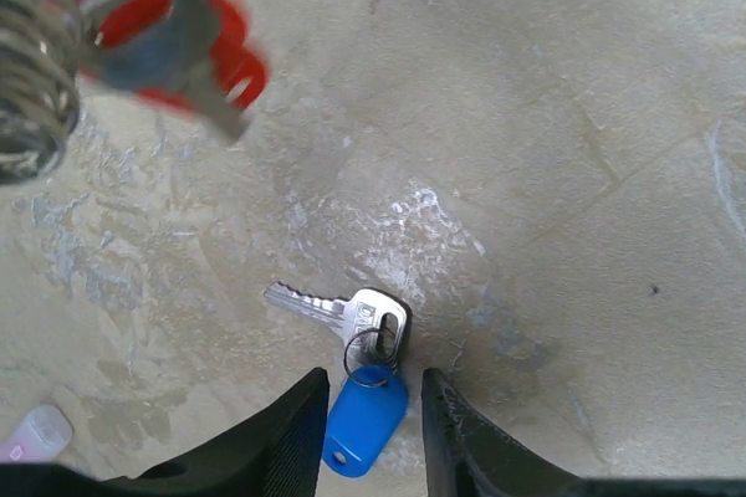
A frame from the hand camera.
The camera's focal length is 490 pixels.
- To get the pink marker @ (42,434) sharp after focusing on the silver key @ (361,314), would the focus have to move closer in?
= no
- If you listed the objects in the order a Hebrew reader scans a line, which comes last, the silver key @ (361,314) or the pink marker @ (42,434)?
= the pink marker
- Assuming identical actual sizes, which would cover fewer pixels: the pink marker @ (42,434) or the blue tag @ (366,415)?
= the pink marker
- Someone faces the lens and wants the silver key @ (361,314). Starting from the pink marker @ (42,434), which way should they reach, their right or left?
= left
